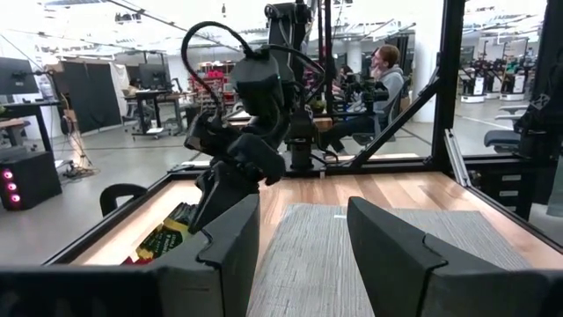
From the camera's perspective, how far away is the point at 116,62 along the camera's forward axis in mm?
5165

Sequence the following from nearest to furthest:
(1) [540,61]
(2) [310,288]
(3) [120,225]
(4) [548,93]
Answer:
1. (2) [310,288]
2. (3) [120,225]
3. (4) [548,93]
4. (1) [540,61]

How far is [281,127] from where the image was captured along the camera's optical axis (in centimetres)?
40.6

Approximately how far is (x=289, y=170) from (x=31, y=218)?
303.5cm

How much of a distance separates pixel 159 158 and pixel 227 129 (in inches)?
170.65

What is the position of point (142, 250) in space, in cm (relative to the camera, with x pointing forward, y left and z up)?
(35.0, 17.5, -11.1)

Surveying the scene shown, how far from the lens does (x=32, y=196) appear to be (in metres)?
2.890

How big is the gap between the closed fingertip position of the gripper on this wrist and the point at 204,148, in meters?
0.284

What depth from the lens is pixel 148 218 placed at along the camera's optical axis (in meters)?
0.586

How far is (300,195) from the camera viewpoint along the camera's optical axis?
2.143 feet

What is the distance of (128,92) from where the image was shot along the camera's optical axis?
5.231m

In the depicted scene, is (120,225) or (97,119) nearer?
(120,225)

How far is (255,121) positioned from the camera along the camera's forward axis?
38.9 centimetres

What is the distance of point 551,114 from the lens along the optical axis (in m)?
0.683

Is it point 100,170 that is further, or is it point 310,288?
point 100,170

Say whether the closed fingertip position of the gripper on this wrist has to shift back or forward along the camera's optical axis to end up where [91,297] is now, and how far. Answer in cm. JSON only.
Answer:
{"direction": "back", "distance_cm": 7.5}

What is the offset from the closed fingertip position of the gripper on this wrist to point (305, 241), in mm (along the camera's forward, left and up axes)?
(359, -26, -114)

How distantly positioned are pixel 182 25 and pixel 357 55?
324.3 centimetres

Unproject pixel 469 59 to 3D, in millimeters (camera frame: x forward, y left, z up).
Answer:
(5032, -3317, 1809)

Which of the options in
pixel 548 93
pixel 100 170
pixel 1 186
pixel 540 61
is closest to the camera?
pixel 548 93

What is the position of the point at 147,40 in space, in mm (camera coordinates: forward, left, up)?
(5186, 2500, 2198)

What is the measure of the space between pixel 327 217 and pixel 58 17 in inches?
236.29

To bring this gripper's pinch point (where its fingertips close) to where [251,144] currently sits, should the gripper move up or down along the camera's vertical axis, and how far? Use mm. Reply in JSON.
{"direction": "up", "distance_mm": 36}

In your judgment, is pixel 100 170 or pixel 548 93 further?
pixel 100 170

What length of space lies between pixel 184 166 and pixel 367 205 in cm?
83.9

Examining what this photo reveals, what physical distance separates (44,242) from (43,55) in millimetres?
3821

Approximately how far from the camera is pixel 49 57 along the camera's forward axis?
4590 mm
